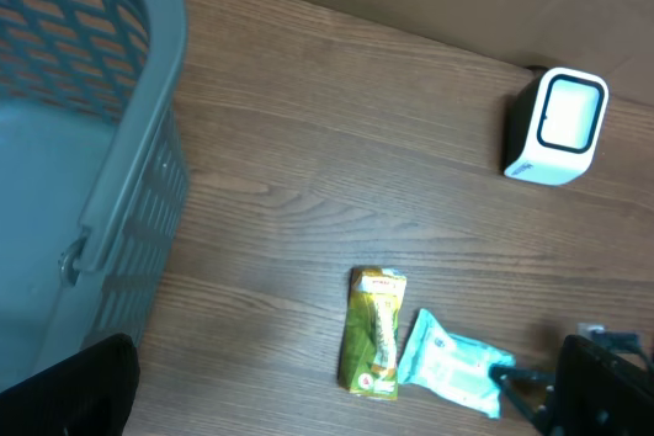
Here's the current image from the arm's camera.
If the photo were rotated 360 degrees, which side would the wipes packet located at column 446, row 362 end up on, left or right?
right
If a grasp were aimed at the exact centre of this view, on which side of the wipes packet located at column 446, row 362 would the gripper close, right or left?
left
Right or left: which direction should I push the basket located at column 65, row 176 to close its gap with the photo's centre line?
right
